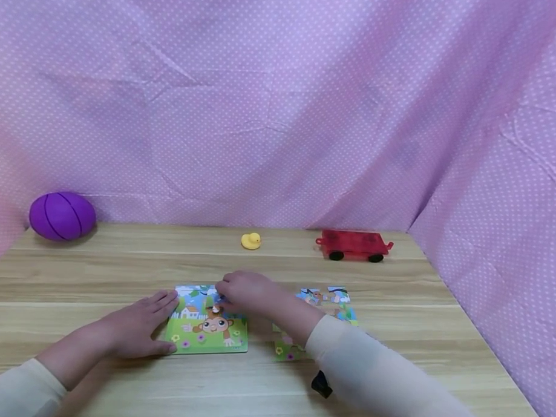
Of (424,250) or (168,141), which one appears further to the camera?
(424,250)

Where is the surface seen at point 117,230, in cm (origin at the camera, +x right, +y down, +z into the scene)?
(-40.5, 6.2, 68.7)

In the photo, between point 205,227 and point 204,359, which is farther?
point 205,227

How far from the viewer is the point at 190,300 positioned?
553 mm

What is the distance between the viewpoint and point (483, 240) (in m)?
0.609

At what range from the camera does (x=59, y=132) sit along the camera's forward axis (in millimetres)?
551

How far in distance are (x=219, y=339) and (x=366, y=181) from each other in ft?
1.623

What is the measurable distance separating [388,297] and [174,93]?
2.166 feet

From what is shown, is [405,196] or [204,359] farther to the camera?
[405,196]

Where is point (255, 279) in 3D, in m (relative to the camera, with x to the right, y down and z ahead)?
(-0.040, 0.137, 0.486)

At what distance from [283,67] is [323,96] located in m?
0.094

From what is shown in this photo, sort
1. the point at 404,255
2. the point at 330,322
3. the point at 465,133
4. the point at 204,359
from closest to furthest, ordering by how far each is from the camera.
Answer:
the point at 330,322 → the point at 204,359 → the point at 465,133 → the point at 404,255

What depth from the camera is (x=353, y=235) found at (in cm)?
73.2

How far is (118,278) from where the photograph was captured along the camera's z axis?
0.565m

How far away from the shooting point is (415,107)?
1.889 ft

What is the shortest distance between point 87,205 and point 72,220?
0.058 metres

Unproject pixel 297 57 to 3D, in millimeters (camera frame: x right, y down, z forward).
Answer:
(34, -299, 507)

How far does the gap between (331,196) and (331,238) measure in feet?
0.381

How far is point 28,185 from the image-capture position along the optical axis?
0.606 m

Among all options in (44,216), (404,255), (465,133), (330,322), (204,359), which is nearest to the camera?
(330,322)

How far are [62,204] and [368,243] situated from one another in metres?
0.702

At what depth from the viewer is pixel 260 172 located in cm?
63.1

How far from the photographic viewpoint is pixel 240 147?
0.604 metres
